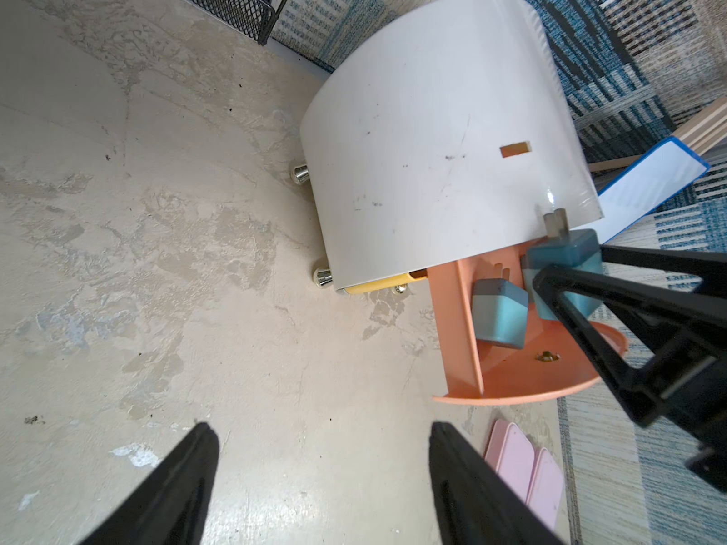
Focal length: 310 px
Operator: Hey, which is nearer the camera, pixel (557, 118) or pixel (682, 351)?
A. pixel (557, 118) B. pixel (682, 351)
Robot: B
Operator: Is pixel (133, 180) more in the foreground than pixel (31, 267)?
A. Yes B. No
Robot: B
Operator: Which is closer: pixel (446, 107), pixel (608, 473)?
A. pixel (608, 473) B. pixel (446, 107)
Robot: B
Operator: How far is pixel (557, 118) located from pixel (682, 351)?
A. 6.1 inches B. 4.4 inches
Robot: A
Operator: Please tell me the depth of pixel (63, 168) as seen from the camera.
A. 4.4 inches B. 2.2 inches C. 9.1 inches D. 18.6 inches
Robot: C
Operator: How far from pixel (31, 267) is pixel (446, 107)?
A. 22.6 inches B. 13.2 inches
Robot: B
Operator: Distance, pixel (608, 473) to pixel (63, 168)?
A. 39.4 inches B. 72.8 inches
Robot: A
